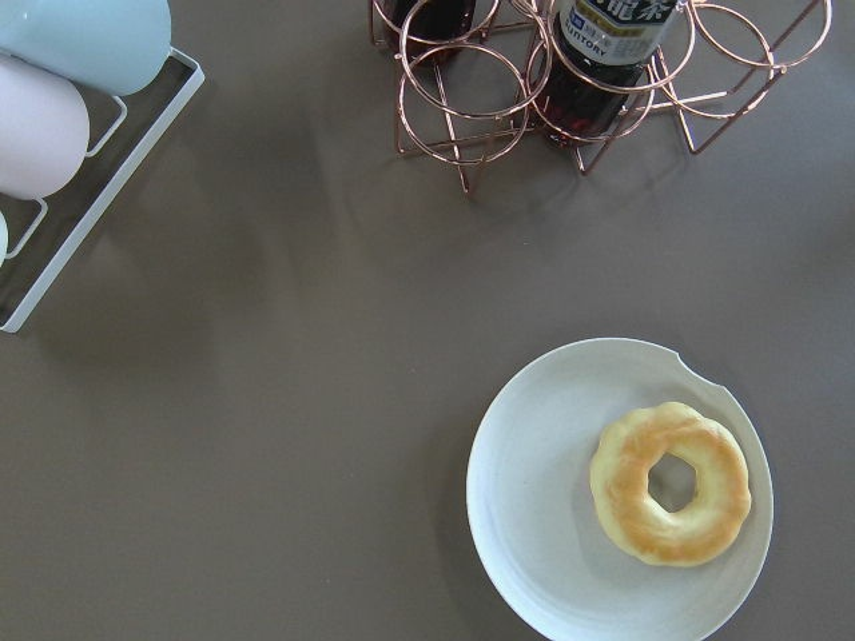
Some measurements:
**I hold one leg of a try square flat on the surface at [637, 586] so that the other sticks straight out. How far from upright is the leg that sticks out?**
12 degrees

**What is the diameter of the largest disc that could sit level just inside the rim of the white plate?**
19 cm

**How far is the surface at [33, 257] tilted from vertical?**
86 degrees

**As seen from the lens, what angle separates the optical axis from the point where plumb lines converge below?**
12 degrees

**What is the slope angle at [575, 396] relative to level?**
10 degrees

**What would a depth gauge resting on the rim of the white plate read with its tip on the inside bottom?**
2 cm

